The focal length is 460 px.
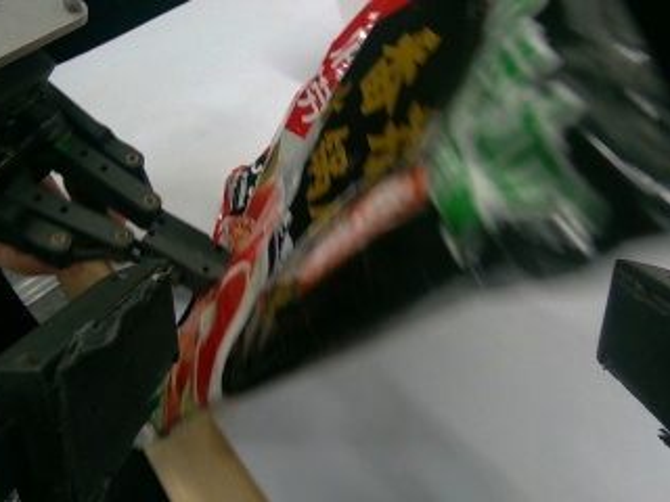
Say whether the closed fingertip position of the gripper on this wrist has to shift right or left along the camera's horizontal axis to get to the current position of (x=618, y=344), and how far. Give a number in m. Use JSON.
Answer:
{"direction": "right", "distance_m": 0.043}

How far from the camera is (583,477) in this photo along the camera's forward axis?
15.3cm

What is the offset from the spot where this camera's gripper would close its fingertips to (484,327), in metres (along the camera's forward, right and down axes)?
(0.079, 0.052, 0.026)

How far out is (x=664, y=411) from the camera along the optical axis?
76 mm

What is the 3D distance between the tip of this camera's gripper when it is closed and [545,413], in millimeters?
102

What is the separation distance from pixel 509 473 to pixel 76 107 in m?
0.231

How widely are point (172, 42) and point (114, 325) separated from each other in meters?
0.411

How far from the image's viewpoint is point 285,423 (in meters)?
0.185

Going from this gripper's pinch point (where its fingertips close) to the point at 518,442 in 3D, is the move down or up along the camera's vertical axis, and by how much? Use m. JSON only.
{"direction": "down", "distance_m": 0.063}

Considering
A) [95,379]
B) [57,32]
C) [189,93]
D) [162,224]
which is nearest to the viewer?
[95,379]

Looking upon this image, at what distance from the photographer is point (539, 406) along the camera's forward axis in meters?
0.169

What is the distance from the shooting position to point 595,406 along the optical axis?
0.540 ft

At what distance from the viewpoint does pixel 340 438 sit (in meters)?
0.177

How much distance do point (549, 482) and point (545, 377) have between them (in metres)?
0.037

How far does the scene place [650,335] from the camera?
0.256ft

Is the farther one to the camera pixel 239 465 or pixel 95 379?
pixel 239 465

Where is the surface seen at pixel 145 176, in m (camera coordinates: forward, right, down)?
(0.217, -0.089, -0.035)

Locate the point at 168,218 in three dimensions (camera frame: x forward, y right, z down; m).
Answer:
(0.209, -0.075, -0.015)

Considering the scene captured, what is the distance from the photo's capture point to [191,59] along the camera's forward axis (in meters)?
0.384

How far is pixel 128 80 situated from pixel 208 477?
0.333 metres

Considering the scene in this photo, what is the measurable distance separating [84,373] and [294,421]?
0.439ft

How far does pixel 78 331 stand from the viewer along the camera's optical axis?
0.065 meters

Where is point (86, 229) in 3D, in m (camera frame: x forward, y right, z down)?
(0.186, -0.100, -0.009)

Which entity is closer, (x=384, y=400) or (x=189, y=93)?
(x=384, y=400)

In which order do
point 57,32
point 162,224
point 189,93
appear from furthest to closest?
point 189,93
point 162,224
point 57,32

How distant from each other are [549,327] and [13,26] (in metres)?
0.222

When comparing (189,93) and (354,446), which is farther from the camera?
(189,93)
